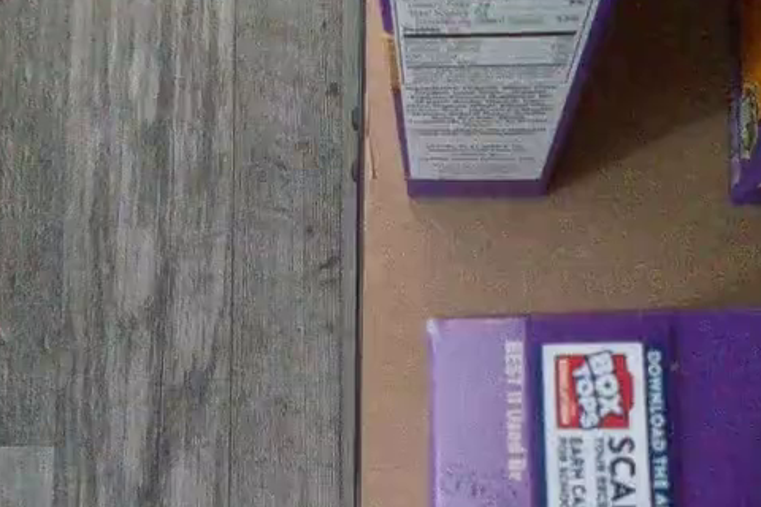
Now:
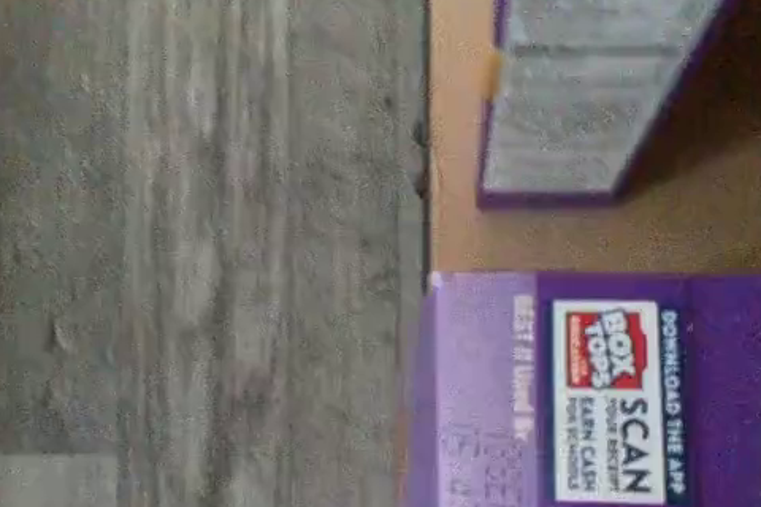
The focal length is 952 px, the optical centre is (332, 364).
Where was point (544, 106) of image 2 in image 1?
[453, 93]
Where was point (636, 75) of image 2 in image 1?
[538, 61]
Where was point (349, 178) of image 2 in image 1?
[292, 166]
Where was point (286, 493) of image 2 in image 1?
[225, 484]
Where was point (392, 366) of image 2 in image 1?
[333, 357]
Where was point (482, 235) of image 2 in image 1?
[414, 224]
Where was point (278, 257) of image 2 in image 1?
[219, 246]
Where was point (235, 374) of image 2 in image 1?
[175, 363]
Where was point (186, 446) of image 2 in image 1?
[125, 436]
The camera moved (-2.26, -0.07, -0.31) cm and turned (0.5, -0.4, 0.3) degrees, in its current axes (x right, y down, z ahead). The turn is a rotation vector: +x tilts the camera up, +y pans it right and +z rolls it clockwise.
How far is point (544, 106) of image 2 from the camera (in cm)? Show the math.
Same point in image 1: (453, 93)
Lens distortion: small
With the camera's turn undone = (453, 93) rotated by (-0.5, 0.4, -0.3) degrees = (458, 101)
Disparity in x = 458 - 544 = -86 px
Pixels from centre = 458 - 332 = 126 px
Depth = (focal length · move right - pixels from centre · move ahead) / disparity = (952 · (-2.26) - 126 · (-0.31)) / (-86) = (-2151.52 - (-39.06)) / (-86) = -2112.46 / (-86) = 24.6 cm
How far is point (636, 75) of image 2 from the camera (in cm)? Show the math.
Same point in image 1: (538, 61)
Lens distortion: small
With the camera's turn undone = (538, 61) rotated by (-0.5, 0.4, -0.3) degrees = (543, 69)
Disparity in x = 543 - 636 = -93 px
Pixels from centre = 543 - 332 = 211 px
Depth = (focal length · move right - pixels from centre · move ahead) / disparity = (952 · (-2.26) - 211 · (-0.31)) / (-93) = (-2151.52 - (-65.41)) / (-93) = -2086.11 / (-93) = 22.4 cm
